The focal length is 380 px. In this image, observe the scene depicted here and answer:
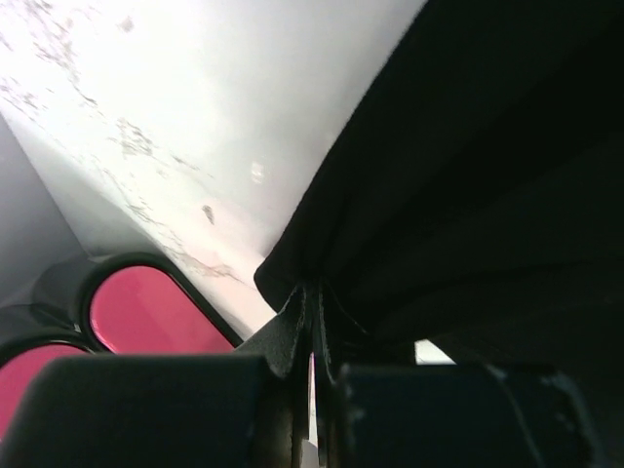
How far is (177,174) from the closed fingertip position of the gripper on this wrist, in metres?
0.07

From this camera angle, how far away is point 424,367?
0.03 metres

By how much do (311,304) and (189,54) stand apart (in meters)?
0.08

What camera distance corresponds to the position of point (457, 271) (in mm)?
107

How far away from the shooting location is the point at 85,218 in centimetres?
28.7

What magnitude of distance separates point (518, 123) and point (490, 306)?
0.179ft

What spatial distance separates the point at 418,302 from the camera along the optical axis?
4.84 inches

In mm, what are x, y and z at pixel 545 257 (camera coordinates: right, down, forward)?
(54, 5, 90)

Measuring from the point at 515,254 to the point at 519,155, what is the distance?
0.03 m

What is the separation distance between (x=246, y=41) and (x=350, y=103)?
0.03m

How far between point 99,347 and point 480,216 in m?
0.20

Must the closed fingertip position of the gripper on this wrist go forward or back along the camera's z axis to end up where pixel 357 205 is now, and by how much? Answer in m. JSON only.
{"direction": "back", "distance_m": 0.040}

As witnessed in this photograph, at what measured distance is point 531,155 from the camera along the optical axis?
0.253 ft

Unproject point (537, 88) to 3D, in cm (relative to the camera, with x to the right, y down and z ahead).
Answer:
(4.0, -2.7, 6.9)

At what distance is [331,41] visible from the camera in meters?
0.08

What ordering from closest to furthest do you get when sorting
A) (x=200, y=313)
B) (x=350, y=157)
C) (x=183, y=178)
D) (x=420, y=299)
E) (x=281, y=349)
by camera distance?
(x=281, y=349), (x=350, y=157), (x=420, y=299), (x=183, y=178), (x=200, y=313)

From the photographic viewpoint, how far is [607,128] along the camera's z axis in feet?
0.22

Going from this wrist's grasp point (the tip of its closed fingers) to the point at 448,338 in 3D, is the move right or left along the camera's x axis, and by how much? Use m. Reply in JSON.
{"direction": "right", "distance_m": 0.045}

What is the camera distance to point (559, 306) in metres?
0.10

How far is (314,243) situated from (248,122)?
1.77 inches

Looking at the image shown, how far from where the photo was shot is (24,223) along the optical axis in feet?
0.98

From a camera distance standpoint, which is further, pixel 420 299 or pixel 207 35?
pixel 420 299

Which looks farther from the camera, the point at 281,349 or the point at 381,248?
the point at 381,248

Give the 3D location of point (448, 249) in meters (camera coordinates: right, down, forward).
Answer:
(0.035, 0.004, 0.103)

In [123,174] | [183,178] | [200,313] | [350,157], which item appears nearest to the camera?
[350,157]

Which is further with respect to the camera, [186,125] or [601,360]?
[186,125]

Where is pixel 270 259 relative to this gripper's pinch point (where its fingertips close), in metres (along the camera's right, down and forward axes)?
(-0.017, -0.009, 0.004)
